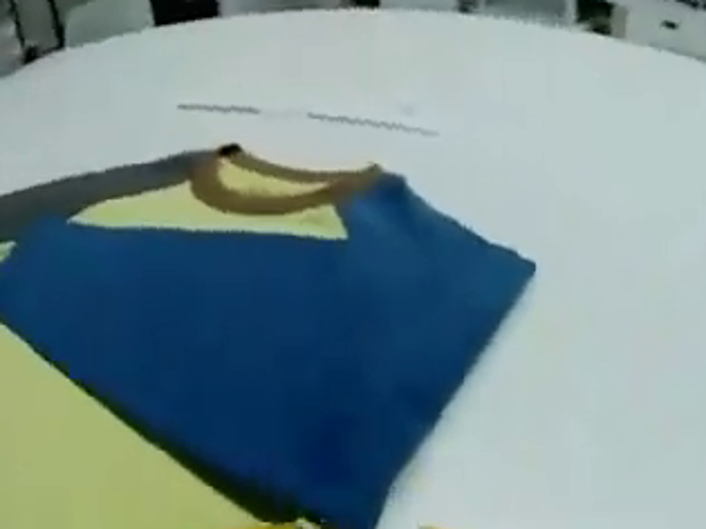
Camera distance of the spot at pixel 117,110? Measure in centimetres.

about 52.1cm

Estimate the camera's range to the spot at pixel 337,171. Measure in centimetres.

about 31.3cm

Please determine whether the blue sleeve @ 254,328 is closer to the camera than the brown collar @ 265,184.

yep

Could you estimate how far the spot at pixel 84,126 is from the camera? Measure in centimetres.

about 49.8cm

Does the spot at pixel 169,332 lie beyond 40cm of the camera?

nope

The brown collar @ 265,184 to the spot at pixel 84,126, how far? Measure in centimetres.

about 35.8cm

